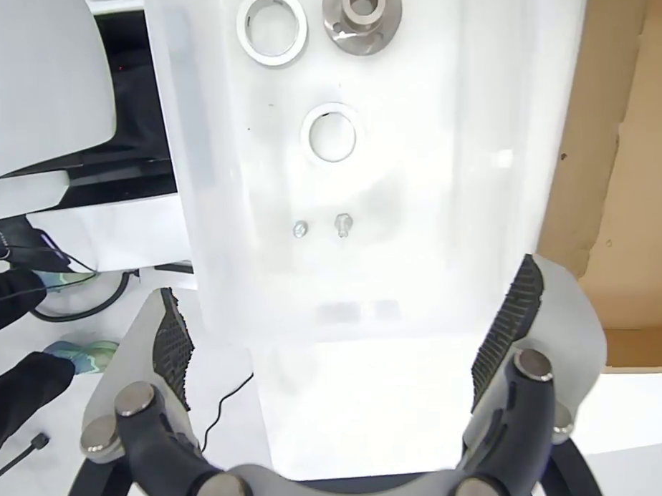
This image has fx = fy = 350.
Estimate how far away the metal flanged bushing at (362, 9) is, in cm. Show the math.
Real span ~ 5.5 cm
Edge pixels: (322, 9), (401, 9)
Span in the image = 401 - 322 = 79 px
Depth = focal length * real span / span in the image = 350 * 5.5 / 79 = 24.4 cm
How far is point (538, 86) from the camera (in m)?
0.260
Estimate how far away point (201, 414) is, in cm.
125.0
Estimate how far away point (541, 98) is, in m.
0.263
